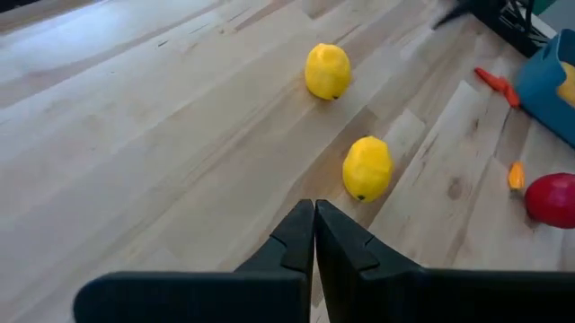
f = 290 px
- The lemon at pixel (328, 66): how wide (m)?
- 0.052 m
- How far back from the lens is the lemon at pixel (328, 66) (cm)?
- 31.7 cm
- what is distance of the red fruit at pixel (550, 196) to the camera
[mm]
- 344 mm
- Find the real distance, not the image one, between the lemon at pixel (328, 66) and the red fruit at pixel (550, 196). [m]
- 0.306 m
